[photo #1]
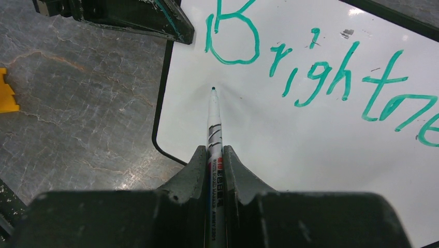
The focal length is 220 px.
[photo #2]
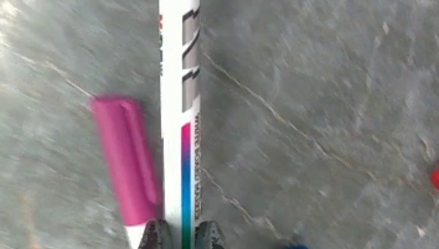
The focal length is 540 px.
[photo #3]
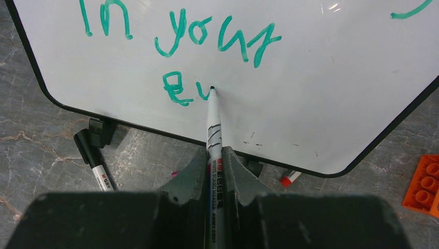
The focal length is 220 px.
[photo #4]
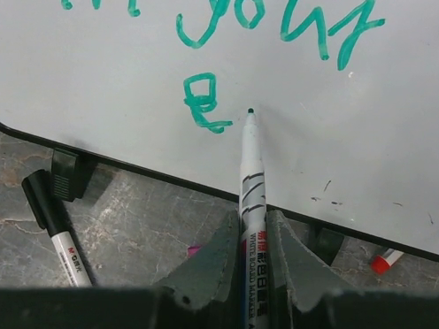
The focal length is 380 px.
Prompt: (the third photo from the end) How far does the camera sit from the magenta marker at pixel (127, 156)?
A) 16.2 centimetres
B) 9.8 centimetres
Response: A

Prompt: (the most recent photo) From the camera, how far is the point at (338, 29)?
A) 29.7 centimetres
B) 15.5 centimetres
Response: B

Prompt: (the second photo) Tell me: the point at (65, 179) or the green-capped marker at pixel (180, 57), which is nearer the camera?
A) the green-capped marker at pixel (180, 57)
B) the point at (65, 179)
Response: A

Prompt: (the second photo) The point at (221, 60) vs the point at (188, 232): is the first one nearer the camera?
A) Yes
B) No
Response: B

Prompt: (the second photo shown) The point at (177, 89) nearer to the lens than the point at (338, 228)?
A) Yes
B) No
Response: A

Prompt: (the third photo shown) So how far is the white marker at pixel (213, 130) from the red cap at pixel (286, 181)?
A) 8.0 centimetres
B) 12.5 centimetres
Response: B

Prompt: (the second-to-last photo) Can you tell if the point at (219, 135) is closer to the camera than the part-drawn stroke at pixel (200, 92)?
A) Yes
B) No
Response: A

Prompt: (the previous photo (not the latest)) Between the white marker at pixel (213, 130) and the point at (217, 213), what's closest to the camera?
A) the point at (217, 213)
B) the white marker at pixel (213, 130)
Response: A

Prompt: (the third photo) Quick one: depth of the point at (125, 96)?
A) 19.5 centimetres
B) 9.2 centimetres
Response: A

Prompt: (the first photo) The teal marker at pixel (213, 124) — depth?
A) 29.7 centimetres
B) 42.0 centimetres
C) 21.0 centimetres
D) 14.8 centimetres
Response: D

